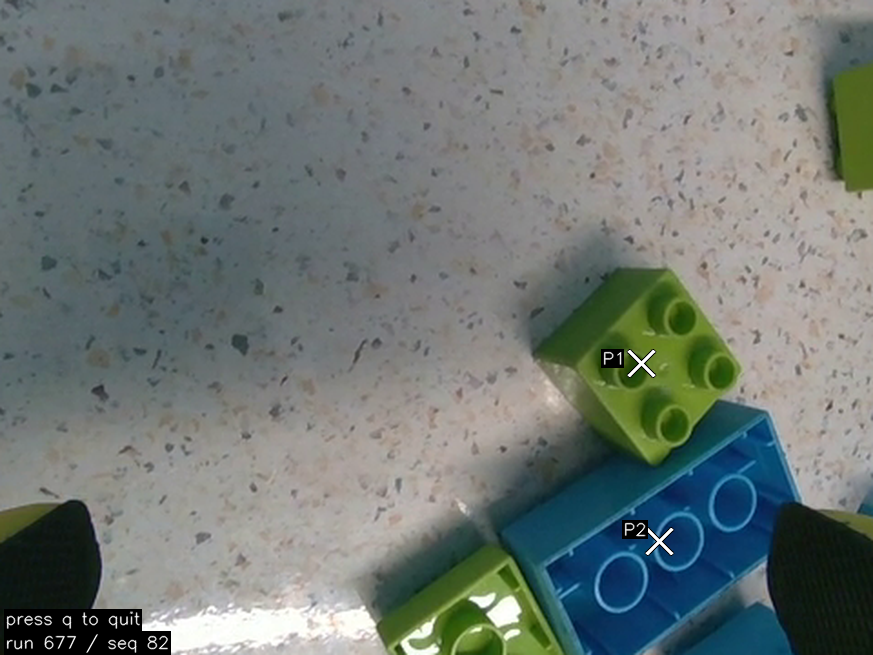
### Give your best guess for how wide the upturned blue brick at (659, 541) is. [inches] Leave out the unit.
1.4

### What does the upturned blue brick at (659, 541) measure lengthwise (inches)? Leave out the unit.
2.5

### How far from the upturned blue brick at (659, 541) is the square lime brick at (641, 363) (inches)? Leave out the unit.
1.7

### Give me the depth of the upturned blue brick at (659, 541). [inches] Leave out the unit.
6.2

